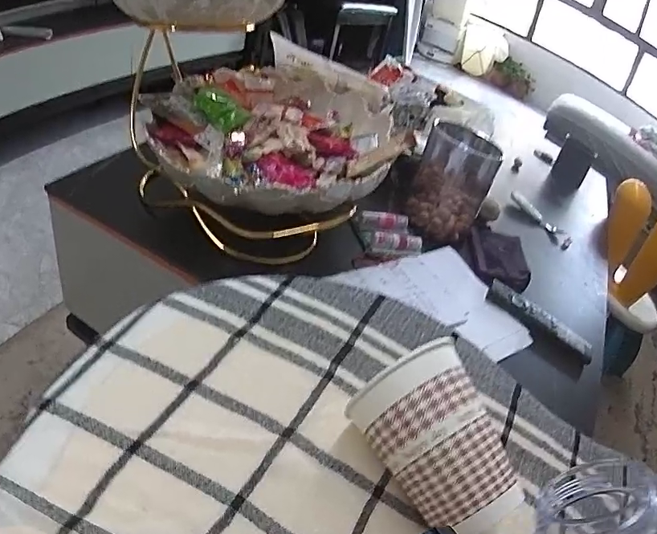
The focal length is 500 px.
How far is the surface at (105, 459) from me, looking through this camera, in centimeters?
Roughly 21.7 centimeters
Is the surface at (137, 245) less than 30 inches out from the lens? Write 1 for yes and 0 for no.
1
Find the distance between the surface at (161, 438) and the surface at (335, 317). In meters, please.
Roughly 0.151 meters
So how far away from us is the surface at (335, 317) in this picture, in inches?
Roughly 13.5 inches
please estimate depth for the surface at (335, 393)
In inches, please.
Roughly 11.5 inches
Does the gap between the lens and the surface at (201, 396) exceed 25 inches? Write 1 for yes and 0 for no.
0
